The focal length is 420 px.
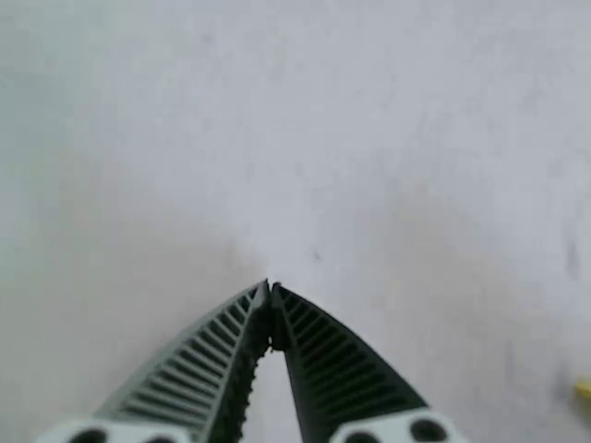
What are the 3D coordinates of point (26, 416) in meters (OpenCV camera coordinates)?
(-0.094, 0.068, 0.146)

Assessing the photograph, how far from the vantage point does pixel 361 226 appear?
150 mm

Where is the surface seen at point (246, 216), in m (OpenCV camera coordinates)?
(-0.018, -0.003, 0.151)

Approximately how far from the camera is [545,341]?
14.3cm

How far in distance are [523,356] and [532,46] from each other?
0.112 m

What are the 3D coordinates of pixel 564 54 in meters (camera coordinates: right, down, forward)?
(0.098, -0.062, 0.152)

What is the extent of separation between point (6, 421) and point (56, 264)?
5.8cm

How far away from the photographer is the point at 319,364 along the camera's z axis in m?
0.093

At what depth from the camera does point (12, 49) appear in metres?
0.163

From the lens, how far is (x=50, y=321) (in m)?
0.149

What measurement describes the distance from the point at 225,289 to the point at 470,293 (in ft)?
0.280

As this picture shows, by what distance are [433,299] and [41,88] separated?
0.545 feet

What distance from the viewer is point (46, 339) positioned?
14.9 cm

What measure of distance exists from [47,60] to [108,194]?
60mm

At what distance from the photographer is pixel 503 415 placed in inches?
5.52

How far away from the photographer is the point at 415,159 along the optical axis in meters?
0.152

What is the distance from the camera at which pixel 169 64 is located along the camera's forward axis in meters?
0.160

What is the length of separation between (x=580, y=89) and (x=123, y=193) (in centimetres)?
17.0
